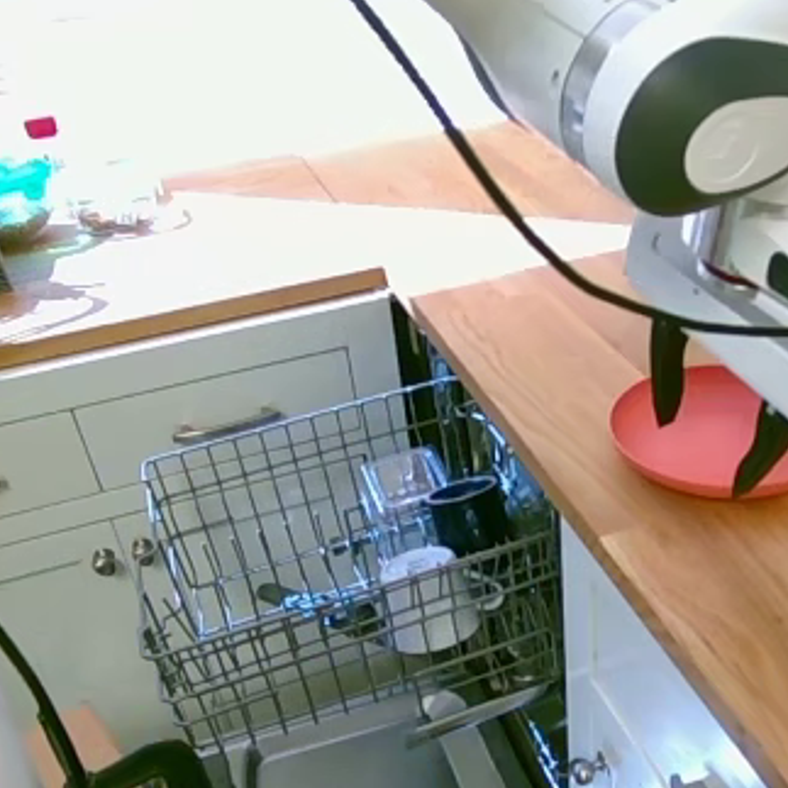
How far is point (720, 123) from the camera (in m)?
0.422
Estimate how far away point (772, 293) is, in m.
0.528
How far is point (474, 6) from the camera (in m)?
0.467
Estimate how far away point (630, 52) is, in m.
0.420
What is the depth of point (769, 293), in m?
0.530
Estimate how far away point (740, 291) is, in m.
0.569
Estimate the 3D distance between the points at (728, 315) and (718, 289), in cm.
1.8
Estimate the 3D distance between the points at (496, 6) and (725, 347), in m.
0.243
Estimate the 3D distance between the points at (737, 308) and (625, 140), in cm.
18.0
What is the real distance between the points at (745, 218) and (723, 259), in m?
0.029
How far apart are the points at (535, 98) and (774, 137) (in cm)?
12.1
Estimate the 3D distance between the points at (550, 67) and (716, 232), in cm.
13.5
